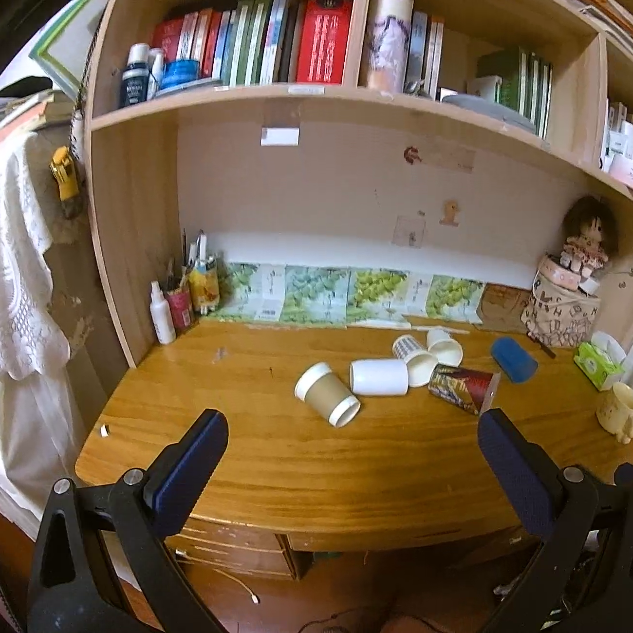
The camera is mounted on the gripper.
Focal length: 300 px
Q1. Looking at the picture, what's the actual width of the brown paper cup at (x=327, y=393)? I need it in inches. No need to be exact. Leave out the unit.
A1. 2

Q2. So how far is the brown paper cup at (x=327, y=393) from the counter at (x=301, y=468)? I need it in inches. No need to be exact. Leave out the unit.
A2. 5

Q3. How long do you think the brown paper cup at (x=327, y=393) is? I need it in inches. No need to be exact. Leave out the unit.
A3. 4

